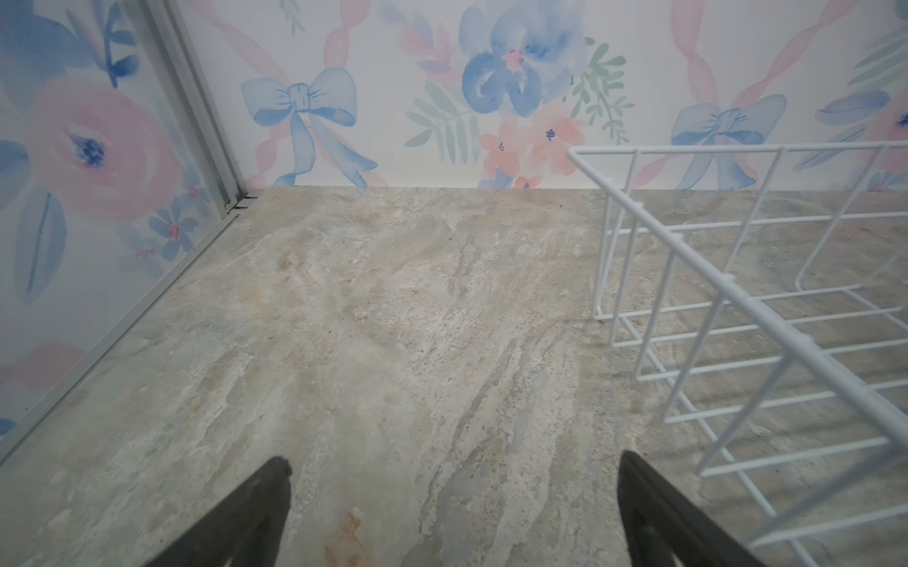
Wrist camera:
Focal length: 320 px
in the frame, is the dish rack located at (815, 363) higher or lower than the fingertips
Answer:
Higher
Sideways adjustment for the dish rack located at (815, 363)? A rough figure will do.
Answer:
Right: 10 centimeters
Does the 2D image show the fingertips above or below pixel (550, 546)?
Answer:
Above
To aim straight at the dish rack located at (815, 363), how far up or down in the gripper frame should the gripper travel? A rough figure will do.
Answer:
Up: 4 centimeters
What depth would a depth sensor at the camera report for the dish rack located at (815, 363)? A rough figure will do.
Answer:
8 centimeters
